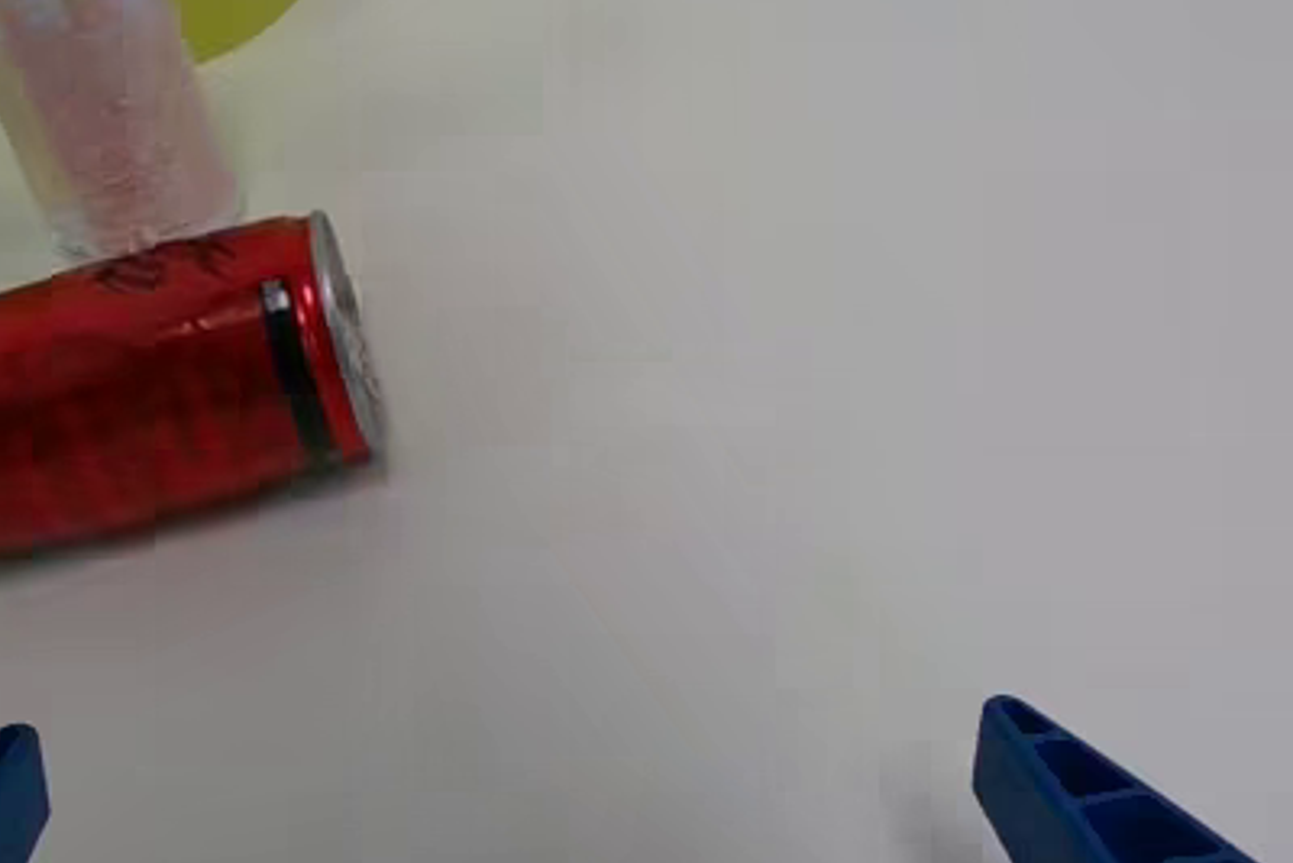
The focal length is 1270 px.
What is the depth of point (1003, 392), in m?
0.254
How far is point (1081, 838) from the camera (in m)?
0.118
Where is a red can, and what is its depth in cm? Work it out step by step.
Location: (143, 389)
Endpoints: (55, 278), (125, 527)
Apparent span = sqrt((125 - 55)**2 + (527 - 278)**2) = 259 px
Real span ~ 5.2 cm
Depth = focal length * real span / apparent span = 1270 * 5.2 / 259 = 25.5 cm
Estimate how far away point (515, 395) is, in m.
0.284
